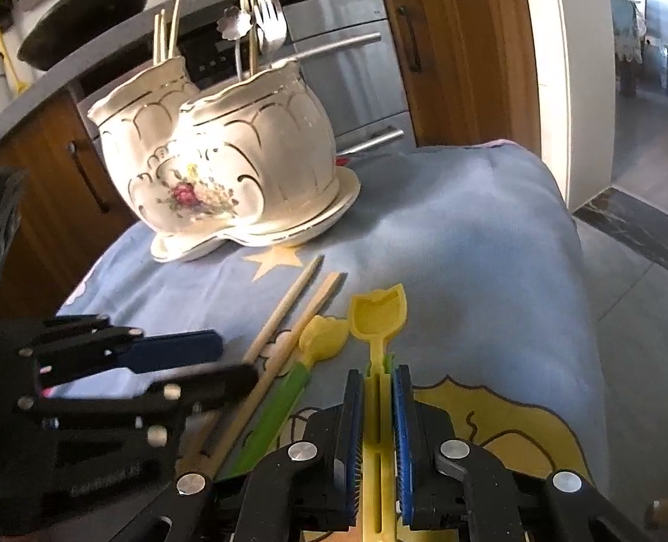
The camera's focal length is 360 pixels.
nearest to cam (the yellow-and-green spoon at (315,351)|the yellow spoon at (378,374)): the yellow spoon
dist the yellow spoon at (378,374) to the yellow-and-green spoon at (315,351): 2.2 in
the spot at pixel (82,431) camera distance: 3.6 in
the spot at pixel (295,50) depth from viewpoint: 22.4 in
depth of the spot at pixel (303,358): 6.7 in
